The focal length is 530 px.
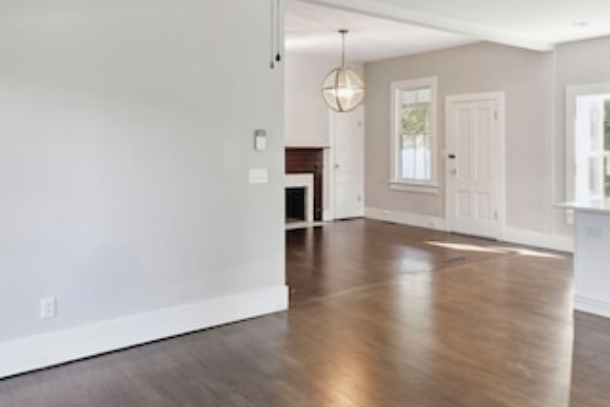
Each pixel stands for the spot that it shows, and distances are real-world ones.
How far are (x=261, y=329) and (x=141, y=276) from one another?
953 millimetres

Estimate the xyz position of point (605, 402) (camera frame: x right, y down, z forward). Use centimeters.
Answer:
(161, 105, 292)

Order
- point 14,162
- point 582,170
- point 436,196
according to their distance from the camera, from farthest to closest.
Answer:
point 436,196 → point 582,170 → point 14,162

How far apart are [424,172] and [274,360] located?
572cm

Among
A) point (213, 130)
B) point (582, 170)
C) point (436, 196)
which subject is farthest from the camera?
point (436, 196)

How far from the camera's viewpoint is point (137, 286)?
12.4ft

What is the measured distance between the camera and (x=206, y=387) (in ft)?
10.4

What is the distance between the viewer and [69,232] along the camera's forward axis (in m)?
3.48

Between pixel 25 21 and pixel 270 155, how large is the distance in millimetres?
1958

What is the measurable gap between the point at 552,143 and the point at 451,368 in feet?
14.6

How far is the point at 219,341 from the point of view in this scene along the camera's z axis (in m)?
3.86

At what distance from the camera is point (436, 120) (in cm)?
831

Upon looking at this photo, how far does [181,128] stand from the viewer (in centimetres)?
386

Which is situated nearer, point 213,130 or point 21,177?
point 21,177

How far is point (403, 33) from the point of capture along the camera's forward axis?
6.77 meters

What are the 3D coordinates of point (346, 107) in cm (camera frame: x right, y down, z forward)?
(58, -134, 721)

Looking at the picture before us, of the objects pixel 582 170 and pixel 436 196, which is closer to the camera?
pixel 582 170

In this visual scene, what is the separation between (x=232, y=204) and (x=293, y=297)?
1.16 m

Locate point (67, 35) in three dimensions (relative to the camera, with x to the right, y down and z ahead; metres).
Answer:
(-1.50, -1.07, 3.33)

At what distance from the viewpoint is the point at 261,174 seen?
431 centimetres

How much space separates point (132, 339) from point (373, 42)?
5375 millimetres

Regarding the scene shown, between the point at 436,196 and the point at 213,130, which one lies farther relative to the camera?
the point at 436,196

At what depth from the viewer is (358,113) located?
9530 millimetres
